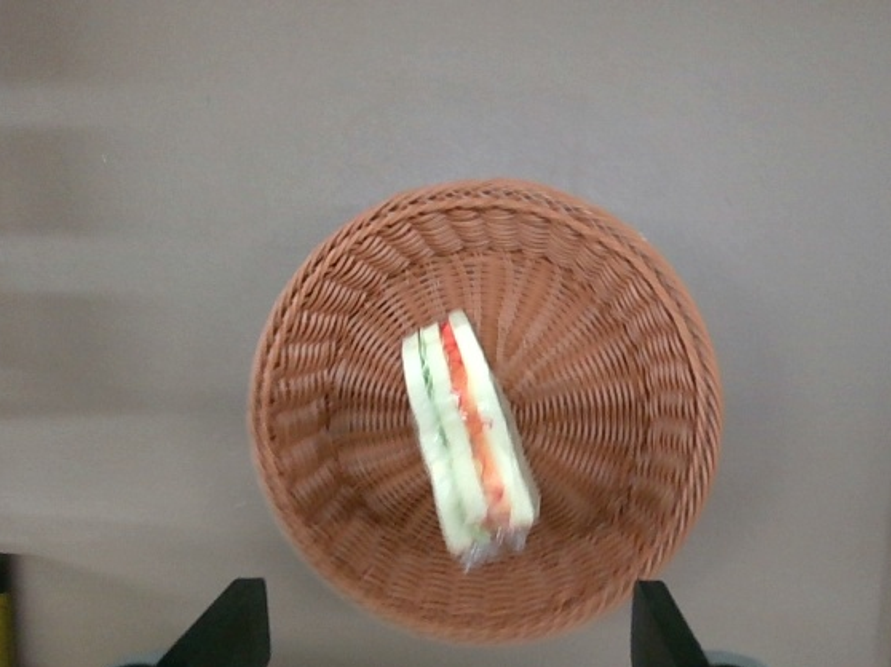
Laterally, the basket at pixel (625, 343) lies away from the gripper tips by 0.097 metres right.
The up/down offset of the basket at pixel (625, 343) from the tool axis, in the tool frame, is 0.041 metres up.
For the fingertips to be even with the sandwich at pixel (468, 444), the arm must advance 0.179 metres.
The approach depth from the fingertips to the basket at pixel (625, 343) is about 0.263 metres.
